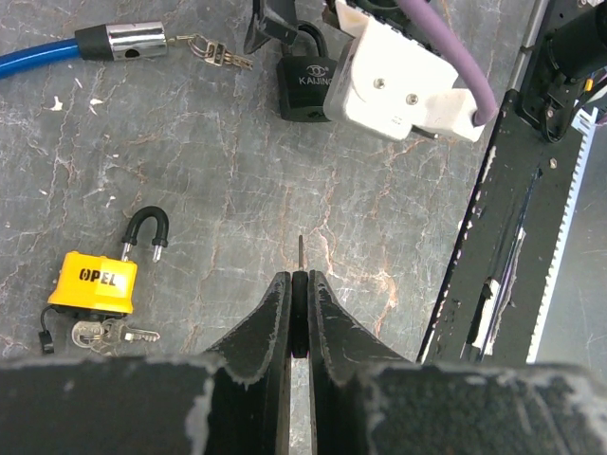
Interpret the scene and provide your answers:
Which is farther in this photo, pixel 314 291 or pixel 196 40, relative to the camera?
pixel 196 40

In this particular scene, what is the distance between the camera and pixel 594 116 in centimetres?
49.4

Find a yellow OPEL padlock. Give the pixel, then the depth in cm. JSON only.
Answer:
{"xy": [93, 282], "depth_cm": 26.0}

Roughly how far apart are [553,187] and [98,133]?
1.486 ft

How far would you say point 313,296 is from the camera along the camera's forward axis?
0.116 metres

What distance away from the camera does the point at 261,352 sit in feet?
0.258

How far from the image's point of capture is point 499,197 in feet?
1.392

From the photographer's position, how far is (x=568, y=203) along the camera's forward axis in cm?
45.6

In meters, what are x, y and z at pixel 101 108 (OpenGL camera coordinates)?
(-0.149, 0.087, -0.301)

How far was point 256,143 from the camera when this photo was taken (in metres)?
0.339

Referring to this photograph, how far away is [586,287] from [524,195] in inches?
5.00

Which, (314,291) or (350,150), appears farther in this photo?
(350,150)

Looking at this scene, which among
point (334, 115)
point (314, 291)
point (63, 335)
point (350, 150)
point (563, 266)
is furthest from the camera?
point (563, 266)

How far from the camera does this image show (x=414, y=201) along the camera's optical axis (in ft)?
1.270

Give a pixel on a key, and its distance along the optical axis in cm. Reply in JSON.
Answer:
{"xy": [300, 251], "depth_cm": 34.0}

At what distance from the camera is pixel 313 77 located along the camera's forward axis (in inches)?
13.18

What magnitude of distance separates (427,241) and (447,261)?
0.029m

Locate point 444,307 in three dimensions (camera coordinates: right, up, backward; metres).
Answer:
(0.132, -0.075, -0.383)

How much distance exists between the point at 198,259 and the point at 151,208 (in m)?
0.052
